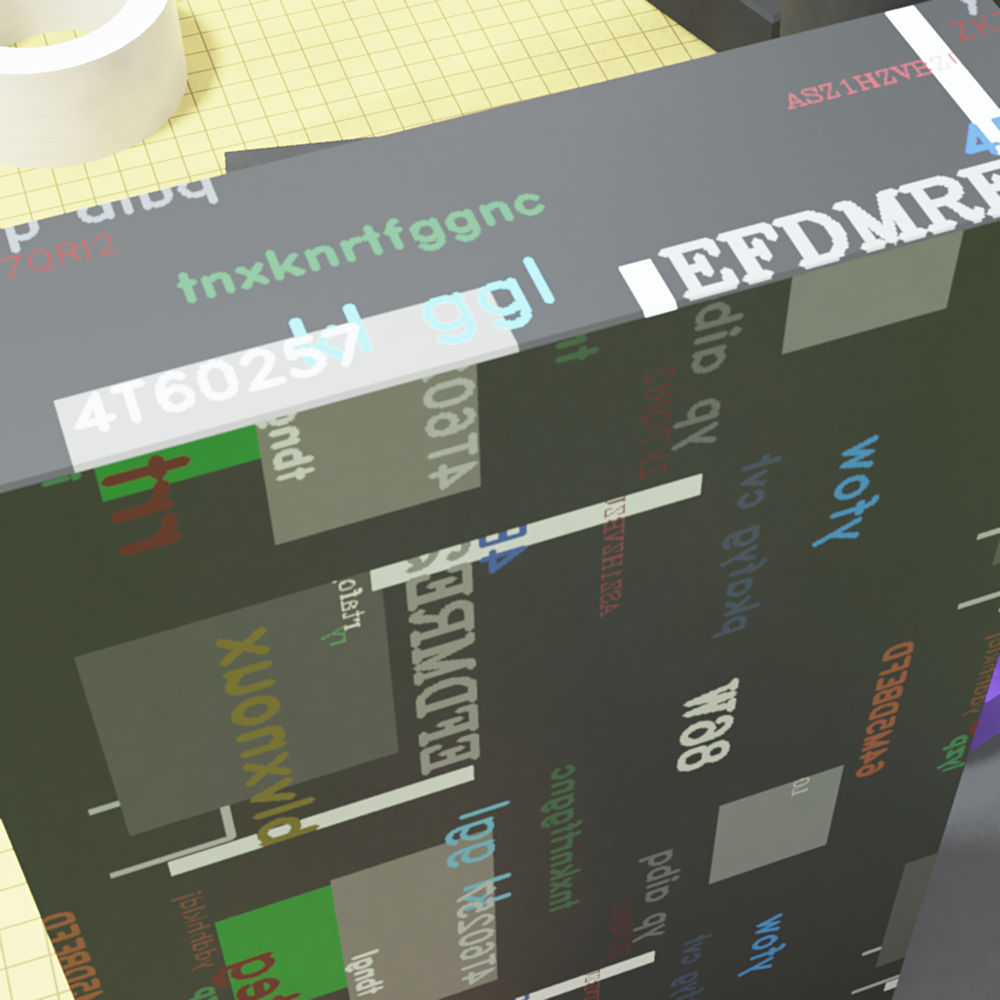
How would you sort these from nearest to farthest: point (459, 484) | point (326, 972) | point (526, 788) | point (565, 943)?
point (459, 484) < point (526, 788) < point (326, 972) < point (565, 943)

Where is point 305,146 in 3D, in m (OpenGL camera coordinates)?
(-0.080, 0.145, -0.808)

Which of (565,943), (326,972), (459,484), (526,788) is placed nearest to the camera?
(459,484)

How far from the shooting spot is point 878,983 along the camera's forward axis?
1.789 feet

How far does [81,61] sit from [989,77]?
0.505m

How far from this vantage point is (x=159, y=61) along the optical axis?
0.799 metres

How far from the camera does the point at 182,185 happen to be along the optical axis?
0.325 metres

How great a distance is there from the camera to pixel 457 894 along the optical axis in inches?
16.61

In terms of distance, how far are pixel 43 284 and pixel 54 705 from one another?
69 mm

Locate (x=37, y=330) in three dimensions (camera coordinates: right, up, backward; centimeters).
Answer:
(-7.1, 2.6, -30.4)

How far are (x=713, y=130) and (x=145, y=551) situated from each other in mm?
118

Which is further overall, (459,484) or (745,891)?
(745,891)

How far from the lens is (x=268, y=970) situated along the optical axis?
41.7cm

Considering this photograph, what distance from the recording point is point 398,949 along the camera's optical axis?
431 mm

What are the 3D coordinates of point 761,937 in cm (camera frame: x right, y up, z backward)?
(6.6, -11.0, -49.4)

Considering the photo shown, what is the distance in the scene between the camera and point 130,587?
31.0cm

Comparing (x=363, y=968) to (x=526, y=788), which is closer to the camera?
(x=526, y=788)

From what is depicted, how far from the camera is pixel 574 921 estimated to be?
0.451 metres

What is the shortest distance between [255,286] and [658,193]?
0.222 feet

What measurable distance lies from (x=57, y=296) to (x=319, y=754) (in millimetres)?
102

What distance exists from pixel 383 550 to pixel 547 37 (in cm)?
56.8

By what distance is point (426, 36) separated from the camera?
2.802 ft

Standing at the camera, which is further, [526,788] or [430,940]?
[430,940]
